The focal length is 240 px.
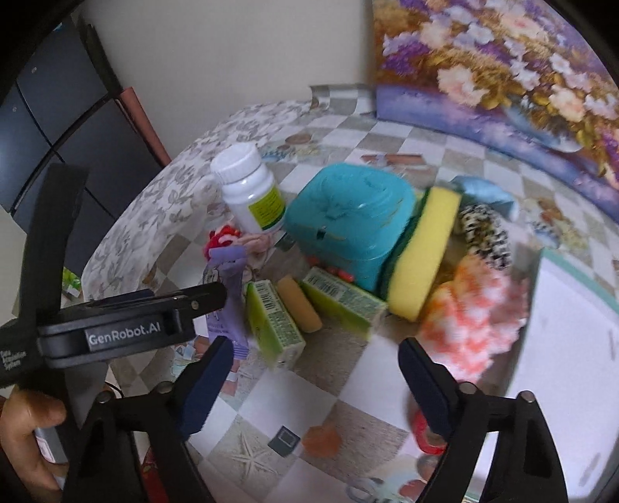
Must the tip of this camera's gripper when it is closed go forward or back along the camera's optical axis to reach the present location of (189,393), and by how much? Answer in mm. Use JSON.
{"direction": "back", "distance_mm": 63}

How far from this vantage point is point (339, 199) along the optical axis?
0.153 meters

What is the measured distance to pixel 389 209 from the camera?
5.58 inches

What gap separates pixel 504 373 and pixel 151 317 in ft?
0.807

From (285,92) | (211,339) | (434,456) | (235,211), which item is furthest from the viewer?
(285,92)

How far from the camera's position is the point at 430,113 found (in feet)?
0.992

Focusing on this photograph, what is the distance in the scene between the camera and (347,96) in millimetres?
403

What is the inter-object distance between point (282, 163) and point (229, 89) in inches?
21.32

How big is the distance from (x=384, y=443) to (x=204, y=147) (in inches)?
25.25

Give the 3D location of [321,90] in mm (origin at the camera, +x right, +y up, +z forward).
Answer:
(17, 407, 417)

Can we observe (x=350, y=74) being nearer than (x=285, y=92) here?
Yes

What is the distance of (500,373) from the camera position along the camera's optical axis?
14.0 centimetres

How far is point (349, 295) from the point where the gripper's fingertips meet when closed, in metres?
0.045

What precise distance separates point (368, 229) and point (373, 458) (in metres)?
0.168

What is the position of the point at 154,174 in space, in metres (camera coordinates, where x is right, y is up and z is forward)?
(-0.964, 0.597, 1.117)

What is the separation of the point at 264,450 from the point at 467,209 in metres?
0.265

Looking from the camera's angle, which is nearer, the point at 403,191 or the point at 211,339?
the point at 403,191

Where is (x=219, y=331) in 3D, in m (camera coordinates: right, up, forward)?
(-0.078, -0.049, 0.182)

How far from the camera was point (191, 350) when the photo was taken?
0.217 m

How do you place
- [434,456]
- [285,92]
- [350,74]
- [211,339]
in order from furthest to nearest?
[285,92], [350,74], [211,339], [434,456]

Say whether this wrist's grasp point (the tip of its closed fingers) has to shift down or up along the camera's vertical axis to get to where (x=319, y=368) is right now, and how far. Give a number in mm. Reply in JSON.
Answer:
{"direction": "down", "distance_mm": 42}

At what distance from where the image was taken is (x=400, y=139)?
32.1 centimetres

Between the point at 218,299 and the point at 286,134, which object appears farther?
the point at 286,134

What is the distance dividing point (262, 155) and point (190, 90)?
69.8 centimetres

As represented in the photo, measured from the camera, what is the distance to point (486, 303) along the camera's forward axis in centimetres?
11.8

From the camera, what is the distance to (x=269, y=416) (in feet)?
0.559

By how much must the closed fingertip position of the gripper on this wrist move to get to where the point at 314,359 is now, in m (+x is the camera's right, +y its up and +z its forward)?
(-0.001, -0.036, 0.060)
